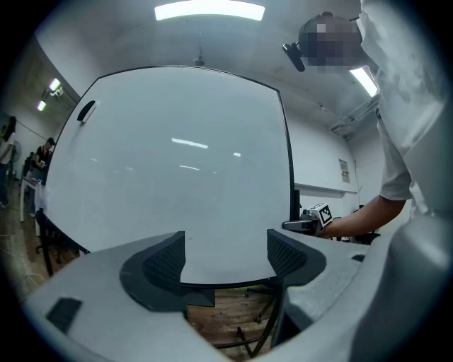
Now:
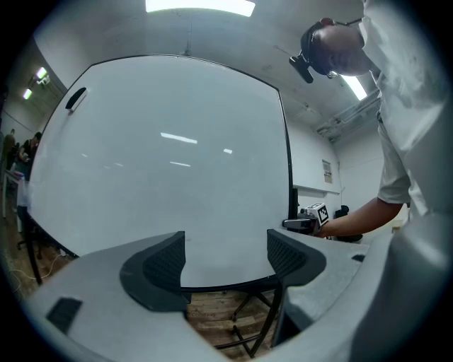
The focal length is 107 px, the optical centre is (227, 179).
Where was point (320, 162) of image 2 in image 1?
[337, 162]
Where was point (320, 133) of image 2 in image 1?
[334, 131]
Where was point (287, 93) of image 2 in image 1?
[300, 94]
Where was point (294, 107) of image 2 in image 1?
[307, 107]
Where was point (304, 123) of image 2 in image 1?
[318, 122]
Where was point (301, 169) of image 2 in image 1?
[318, 169]
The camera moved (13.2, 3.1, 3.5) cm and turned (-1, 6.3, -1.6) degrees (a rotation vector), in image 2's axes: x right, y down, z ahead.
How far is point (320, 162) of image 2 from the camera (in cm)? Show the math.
In image 1: (337, 162)
Lens distortion: too large to triangulate
Estimated depth ≈ 220.3 cm
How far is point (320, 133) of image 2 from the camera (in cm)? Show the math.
In image 1: (334, 131)
Lens distortion: too large to triangulate
Estimated depth ≈ 240.4 cm
